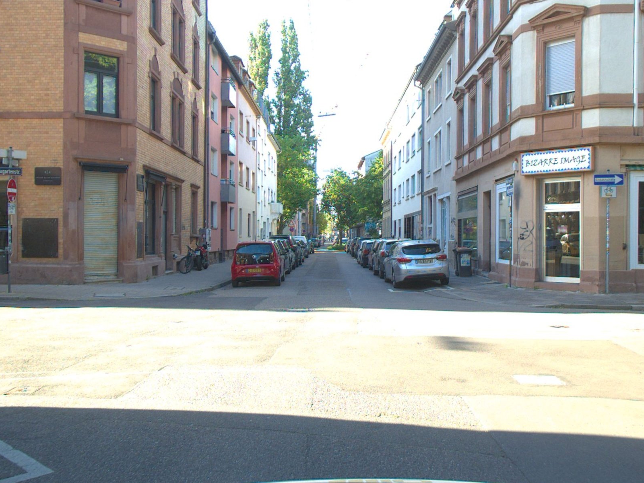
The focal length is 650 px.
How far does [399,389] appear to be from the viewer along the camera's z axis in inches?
262

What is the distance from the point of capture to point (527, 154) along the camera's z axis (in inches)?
749

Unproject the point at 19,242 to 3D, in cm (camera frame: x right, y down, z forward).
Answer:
(-888, 2, 1942)

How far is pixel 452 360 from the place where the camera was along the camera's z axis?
802 centimetres

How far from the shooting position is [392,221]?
198 ft

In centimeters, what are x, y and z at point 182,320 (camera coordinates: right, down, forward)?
(-262, 142, 1239)

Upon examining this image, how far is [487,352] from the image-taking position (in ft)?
28.4

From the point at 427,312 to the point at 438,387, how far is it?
6808 mm

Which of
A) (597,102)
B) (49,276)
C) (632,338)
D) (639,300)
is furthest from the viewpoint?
(49,276)

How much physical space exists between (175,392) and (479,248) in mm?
20107

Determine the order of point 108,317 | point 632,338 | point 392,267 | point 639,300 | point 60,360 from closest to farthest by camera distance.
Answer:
point 60,360 < point 632,338 < point 108,317 < point 639,300 < point 392,267

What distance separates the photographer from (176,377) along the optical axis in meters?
7.32

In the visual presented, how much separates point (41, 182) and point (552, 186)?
15.2 m

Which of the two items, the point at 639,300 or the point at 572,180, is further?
the point at 572,180

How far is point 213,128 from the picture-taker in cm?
3434

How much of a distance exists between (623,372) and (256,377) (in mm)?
4277

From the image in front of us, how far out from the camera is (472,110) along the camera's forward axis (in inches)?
1052

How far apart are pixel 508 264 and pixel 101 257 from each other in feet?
42.0

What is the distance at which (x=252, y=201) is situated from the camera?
51.2m

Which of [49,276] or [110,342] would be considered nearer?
[110,342]

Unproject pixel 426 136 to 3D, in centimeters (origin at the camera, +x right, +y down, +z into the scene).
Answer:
(634, -611, 3932)

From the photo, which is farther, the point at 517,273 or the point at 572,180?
the point at 517,273

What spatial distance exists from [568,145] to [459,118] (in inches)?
453
